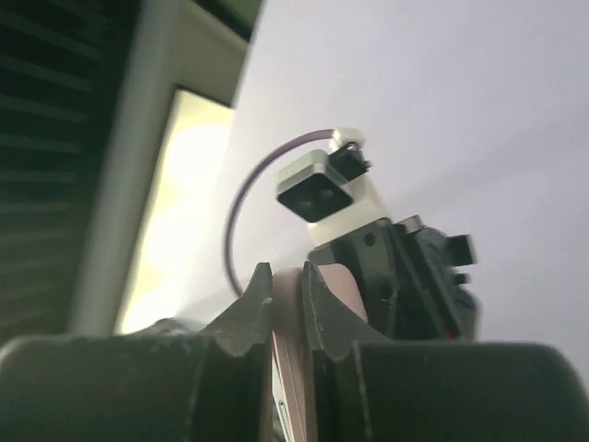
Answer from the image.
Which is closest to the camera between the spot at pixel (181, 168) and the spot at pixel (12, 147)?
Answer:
The spot at pixel (12, 147).
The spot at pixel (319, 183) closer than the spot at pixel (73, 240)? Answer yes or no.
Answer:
Yes.
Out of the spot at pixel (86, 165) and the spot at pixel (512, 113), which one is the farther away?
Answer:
The spot at pixel (86, 165).
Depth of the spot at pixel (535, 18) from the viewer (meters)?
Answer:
About 0.61 metres.
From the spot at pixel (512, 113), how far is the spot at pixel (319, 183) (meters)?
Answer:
About 0.58 metres.
